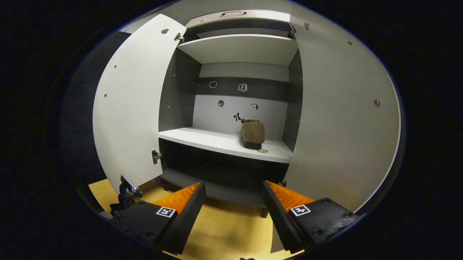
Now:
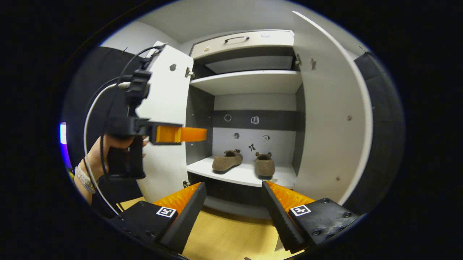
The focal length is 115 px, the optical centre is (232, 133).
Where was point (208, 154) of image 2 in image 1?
[187, 123]
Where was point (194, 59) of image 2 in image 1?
[187, 28]
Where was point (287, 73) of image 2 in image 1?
[281, 38]
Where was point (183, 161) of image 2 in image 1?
[157, 126]
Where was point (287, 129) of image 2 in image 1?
[278, 100]
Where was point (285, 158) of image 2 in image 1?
[275, 131]
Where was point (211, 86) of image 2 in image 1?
[199, 51]
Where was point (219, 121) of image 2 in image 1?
[203, 88]
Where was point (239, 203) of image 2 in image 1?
[220, 182]
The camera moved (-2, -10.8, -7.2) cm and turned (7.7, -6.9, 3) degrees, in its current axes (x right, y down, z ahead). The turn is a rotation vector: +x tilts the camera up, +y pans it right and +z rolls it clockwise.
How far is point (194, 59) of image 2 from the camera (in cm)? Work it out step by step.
Same point in image 1: (187, 28)
Lens distortion: too large to triangulate
Estimated depth ≈ 45.5 cm
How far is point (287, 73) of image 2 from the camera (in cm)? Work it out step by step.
Same point in image 1: (281, 38)
Lens distortion: too large to triangulate
Estimated depth ≈ 34.1 cm
